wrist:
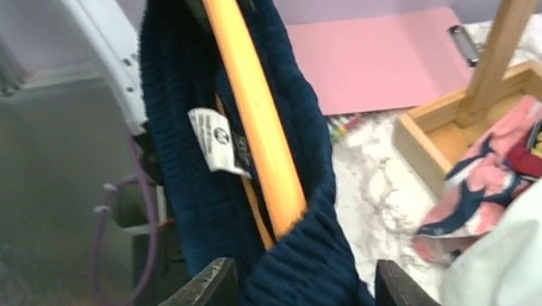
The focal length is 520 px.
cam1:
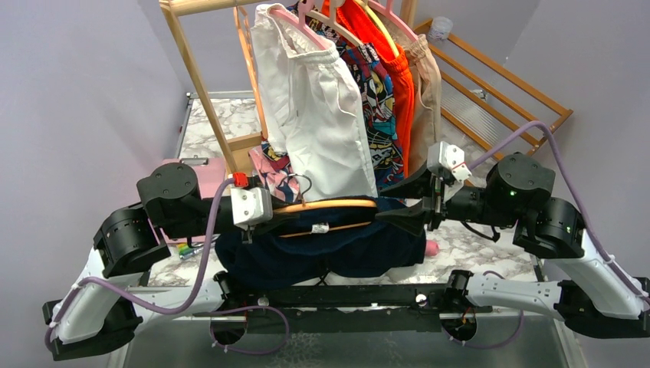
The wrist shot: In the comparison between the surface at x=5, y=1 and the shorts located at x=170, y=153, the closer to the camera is the shorts located at x=170, y=153.
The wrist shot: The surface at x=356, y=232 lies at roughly 0.628 m from the camera.
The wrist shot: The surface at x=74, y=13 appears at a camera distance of 0.531 m.
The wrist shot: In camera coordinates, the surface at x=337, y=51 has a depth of 0.830 m.
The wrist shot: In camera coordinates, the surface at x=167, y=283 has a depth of 0.606 m.
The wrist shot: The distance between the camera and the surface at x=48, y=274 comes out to 0.628 m.
